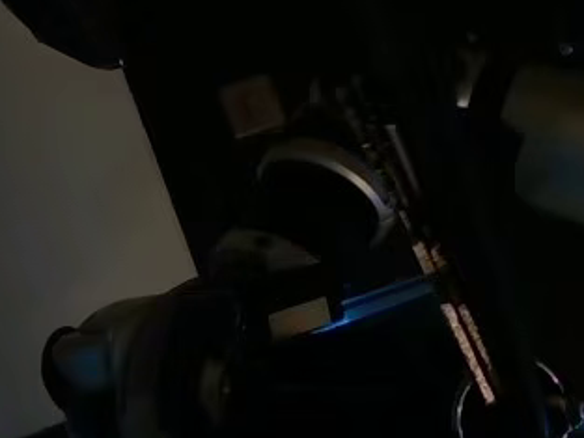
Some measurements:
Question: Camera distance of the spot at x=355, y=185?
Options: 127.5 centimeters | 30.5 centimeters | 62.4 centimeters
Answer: 30.5 centimeters

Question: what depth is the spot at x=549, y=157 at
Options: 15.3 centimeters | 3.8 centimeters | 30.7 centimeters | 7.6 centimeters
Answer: 30.7 centimeters

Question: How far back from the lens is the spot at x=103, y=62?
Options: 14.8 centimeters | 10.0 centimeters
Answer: 10.0 centimeters

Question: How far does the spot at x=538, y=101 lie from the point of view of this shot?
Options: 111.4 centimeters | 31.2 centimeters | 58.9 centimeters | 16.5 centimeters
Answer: 31.2 centimeters

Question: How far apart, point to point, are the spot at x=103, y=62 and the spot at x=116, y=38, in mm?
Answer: 4 millimeters

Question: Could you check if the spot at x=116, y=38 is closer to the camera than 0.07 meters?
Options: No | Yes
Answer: No

